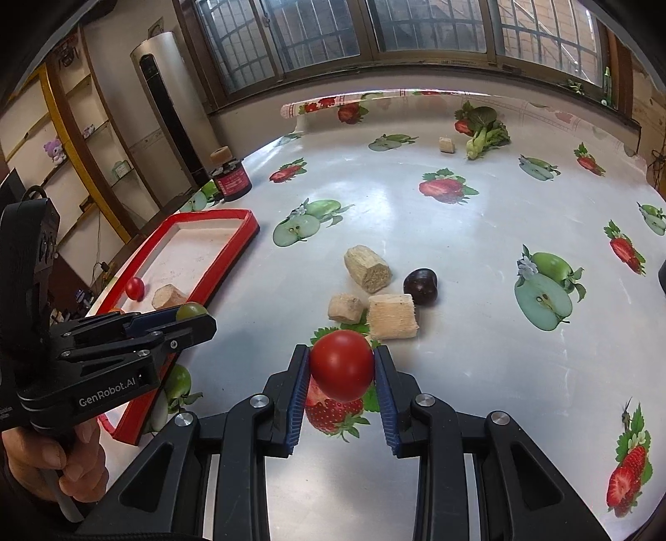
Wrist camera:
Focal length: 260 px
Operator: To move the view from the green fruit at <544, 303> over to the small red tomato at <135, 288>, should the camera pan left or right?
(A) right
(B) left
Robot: B
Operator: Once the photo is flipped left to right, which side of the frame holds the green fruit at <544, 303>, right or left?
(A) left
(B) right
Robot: A
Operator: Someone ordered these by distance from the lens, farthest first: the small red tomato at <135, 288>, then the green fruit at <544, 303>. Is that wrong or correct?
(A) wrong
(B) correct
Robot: B
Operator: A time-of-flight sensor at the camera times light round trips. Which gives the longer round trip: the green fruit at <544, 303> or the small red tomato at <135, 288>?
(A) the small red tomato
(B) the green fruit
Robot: A
